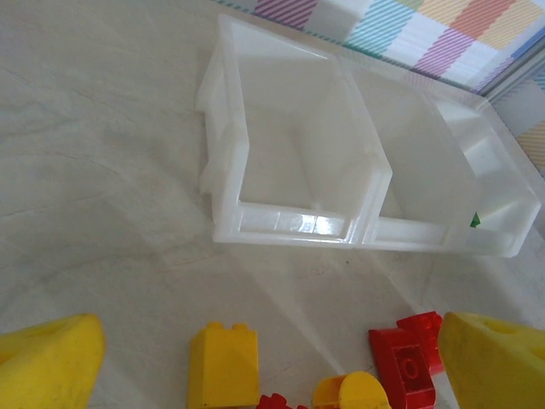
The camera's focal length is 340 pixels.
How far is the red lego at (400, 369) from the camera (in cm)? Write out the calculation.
True size ≈ 3.7 cm
Edges: (379, 376), (425, 361)
Size in pixels = √((425 − 379)² + (376 − 361)²) = 48 px
Depth = focal length × true size / size in pixels = 340 × 3.7 / 48 = 26.2 cm
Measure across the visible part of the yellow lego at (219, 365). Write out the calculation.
True size ≈ 3.9 cm
Edges: (190, 365), (257, 365)
Size in pixels = 257 − 190 = 67 px
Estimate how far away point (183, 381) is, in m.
0.195
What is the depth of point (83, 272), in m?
0.201
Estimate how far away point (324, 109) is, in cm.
31.9
